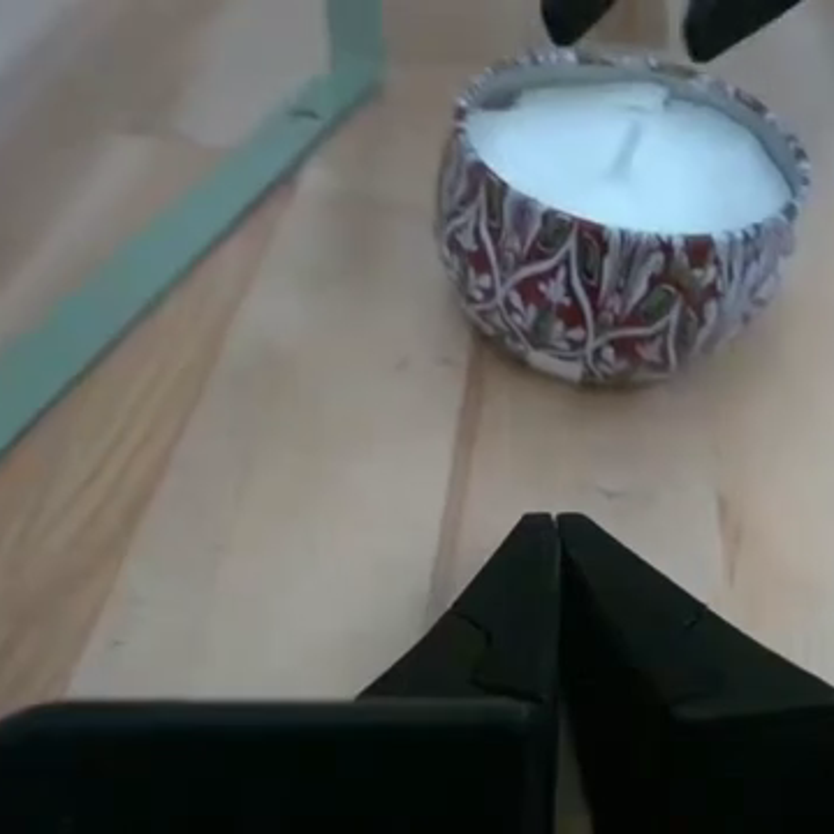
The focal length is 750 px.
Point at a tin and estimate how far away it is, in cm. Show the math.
Location: (619, 209)
Edge pixels: (439, 176), (785, 263)
Size in the image = √((785 - 439)² + (263 - 176)²) = 357 px
Real size ≈ 6.4 cm
Distance = focal length · real size / size in the image = 750 · 6.4 / 357 = 13.4 cm
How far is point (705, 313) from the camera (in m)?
0.129
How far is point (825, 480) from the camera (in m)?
0.139
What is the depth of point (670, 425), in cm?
14.5
